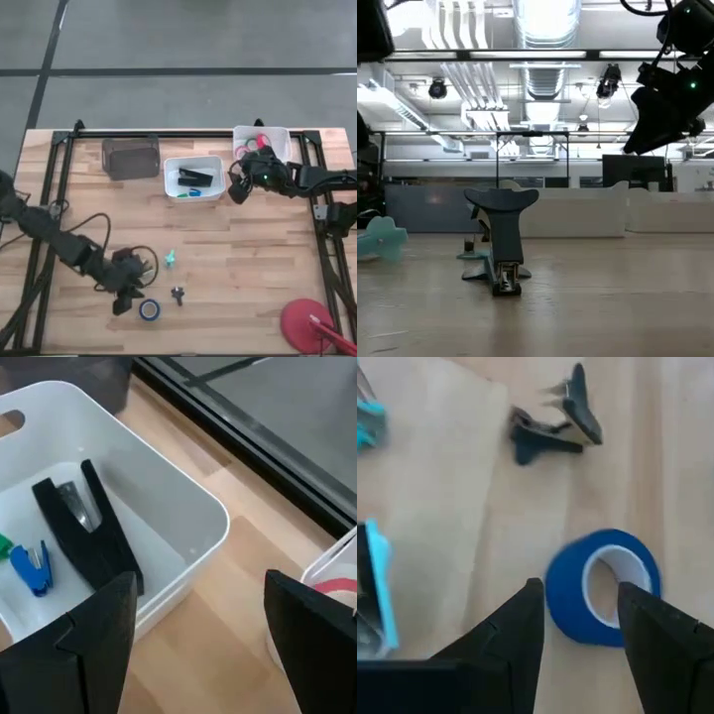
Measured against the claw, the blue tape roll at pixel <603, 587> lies right.
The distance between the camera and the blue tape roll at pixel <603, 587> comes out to 23 cm.
